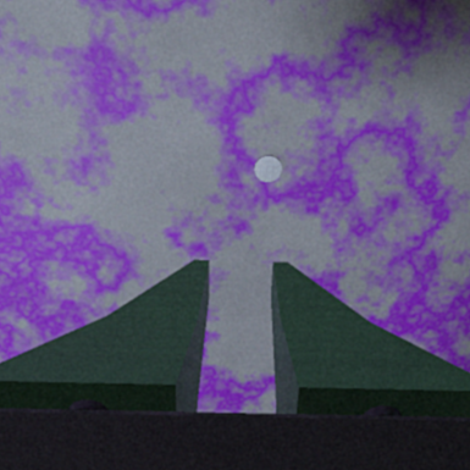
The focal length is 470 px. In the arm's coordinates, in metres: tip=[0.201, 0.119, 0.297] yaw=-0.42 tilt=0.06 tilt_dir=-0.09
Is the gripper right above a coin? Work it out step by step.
Coin: pixel (267, 169)
Spot straight below the gripper: (228, 105)
Gap right in the image ≈ 0.029 m
Gap up in the image ≈ -0.044 m
Image right, in the arm's axes = (cos(yaw), sin(yaw)) = (cos(-0.42), sin(-0.42)) = (0.913, -0.408)
Image up, in the arm's axes = (-sin(yaw), cos(yaw)) = (0.408, 0.913)
Move = gap right * image right + gap up * image up = 0.029 * (0.913, -0.408) + (-0.044) * (0.408, 0.913) = (0.009, -0.052) m
New position = tip + move = (0.201, 0.119) + (0.009, -0.052) = (0.210, 0.067) m
Length of the move = sqrt(0.009^2 + (-0.052)^2) = 0.053 m
Lined up (within 0.02 m)? 0.053 >= 0.02, so no
